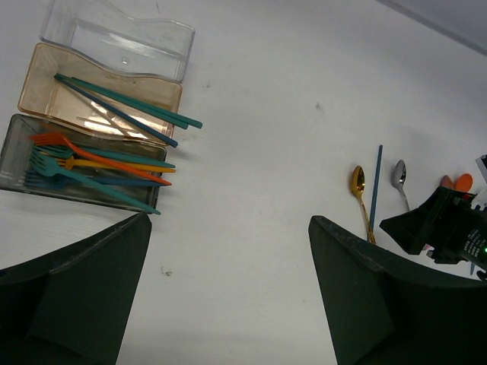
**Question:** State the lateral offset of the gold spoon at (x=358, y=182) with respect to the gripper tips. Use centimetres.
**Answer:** 19.8 to the right

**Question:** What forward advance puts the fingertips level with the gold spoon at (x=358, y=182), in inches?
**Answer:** 9.3

